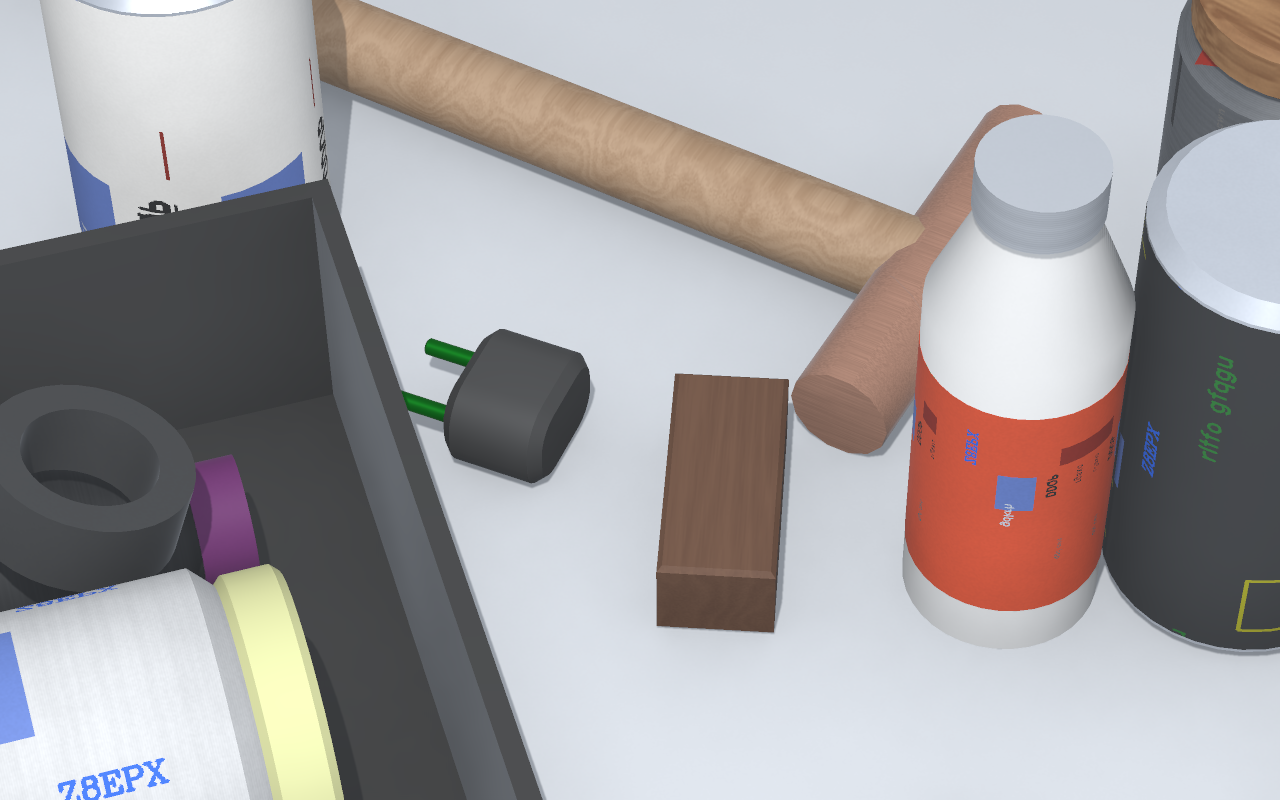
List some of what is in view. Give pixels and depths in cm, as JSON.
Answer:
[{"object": "bottle", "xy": [1019, 392], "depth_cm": 80.2}]

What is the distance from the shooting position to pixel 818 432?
914 millimetres

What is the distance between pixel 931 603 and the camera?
0.872 meters

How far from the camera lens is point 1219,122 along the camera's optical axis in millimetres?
878

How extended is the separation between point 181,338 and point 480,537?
0.292 ft

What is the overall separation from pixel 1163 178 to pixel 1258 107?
0.234 feet

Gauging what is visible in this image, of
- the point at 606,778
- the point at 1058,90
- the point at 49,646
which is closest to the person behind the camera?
the point at 49,646

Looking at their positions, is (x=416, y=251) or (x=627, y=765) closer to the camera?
(x=627, y=765)

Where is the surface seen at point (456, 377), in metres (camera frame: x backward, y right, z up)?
(-0.931, -0.047, 0.006)

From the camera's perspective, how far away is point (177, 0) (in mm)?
850

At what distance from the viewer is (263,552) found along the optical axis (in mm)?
890

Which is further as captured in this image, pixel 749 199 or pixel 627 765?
pixel 749 199

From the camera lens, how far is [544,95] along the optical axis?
0.963 metres

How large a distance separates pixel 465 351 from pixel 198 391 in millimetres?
68

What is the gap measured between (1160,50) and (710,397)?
198 mm

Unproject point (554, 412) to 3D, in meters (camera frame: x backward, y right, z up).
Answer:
(-0.893, -0.021, -0.003)

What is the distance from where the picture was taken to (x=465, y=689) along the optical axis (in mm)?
796

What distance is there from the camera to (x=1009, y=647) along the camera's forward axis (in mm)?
872
